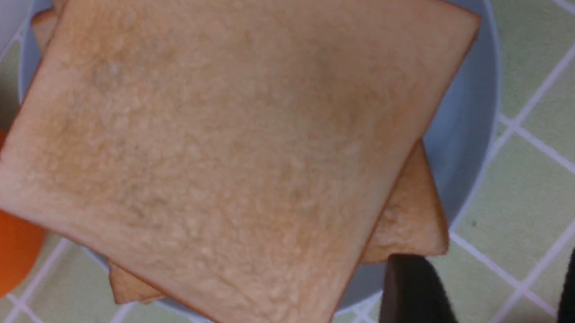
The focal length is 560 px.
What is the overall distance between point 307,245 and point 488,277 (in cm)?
11.0

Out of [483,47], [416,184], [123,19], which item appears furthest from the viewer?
[483,47]

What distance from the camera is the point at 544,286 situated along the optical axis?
0.222 meters

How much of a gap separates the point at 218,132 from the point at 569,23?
0.153m

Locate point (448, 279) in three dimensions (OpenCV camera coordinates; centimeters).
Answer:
(6.4, 4.7, 22.8)

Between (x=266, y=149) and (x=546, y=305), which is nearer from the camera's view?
(x=266, y=149)

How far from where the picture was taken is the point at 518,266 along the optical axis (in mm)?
223

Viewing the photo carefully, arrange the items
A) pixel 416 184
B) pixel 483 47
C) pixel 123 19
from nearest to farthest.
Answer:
pixel 123 19 → pixel 416 184 → pixel 483 47

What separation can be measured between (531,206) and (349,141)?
112mm

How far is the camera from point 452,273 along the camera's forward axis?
228 mm

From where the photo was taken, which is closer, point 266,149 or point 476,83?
point 266,149

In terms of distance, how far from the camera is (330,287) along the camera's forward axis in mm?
147

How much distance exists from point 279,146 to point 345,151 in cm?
1.7

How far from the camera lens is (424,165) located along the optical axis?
0.179 m

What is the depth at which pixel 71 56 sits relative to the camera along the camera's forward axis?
14.5 cm

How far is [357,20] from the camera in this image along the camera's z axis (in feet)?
0.479

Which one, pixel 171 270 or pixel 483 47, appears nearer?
pixel 171 270

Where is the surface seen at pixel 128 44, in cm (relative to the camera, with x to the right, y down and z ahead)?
(-4.1, -3.0, 14.6)

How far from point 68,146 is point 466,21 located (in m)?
0.107

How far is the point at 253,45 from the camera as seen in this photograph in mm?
146

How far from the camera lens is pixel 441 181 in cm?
21.7

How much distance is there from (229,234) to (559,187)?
0.461 feet

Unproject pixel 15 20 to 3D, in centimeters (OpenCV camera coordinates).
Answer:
(-12.4, -6.5, 25.7)
